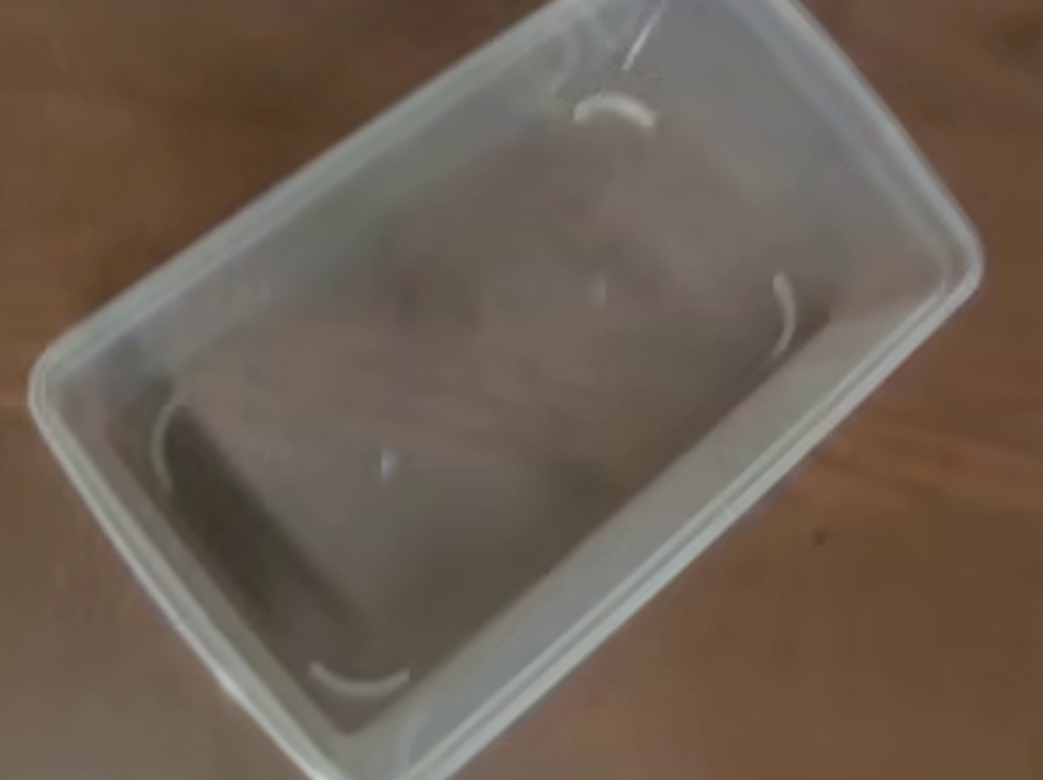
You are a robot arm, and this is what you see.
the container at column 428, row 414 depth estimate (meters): 0.481
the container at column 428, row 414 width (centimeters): 18.4
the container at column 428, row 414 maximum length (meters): 0.318
